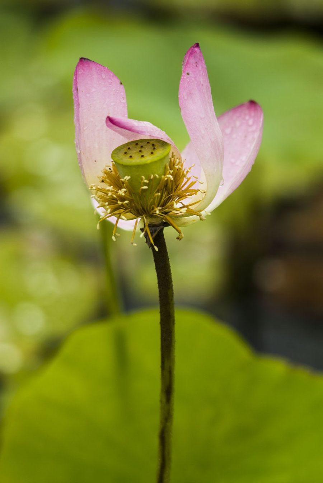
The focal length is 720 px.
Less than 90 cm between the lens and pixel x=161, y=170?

yep

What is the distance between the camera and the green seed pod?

37.9 cm

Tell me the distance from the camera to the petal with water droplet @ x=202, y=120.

38.2 cm

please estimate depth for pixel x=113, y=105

41.3 cm

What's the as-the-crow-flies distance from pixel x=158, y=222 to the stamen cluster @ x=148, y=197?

1.8 cm

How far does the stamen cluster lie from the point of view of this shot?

39.8 cm

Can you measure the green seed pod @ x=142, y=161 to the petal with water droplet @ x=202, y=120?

3.9 cm

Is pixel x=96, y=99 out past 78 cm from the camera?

nope

